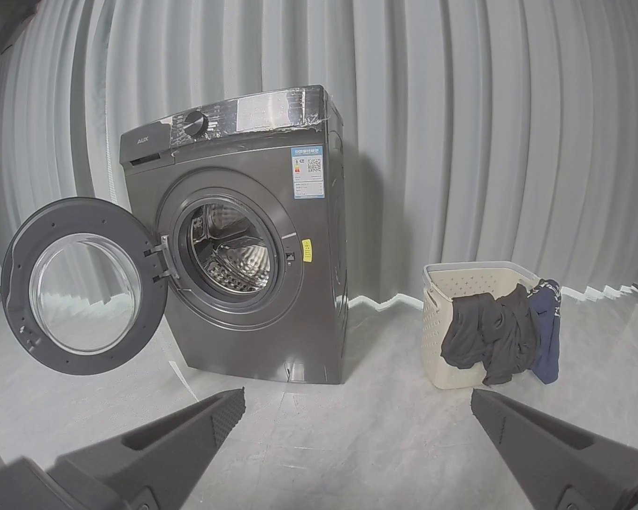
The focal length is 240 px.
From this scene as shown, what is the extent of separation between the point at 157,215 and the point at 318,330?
0.547 metres

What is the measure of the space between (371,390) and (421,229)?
0.697 m

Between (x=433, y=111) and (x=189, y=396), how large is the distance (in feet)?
4.567

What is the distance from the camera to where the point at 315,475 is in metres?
0.466

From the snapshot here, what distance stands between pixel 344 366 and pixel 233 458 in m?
0.471

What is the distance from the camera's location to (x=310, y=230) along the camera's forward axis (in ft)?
1.817

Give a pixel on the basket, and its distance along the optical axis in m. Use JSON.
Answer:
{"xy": [465, 285], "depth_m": 0.761}

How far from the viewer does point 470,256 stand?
988 millimetres

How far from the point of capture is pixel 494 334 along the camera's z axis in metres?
0.492

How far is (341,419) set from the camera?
24.23 inches

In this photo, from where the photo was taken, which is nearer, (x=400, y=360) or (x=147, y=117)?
(x=400, y=360)

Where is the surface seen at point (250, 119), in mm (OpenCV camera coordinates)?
(-149, -287, 485)

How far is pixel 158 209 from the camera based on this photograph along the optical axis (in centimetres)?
61.7

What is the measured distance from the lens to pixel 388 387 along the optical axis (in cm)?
70.5

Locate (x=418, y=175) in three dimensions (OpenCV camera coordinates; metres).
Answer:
(0.412, -0.343, 0.962)

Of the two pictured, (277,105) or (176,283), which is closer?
(277,105)

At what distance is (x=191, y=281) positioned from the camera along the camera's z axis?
68.3 cm

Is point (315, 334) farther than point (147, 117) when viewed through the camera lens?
No
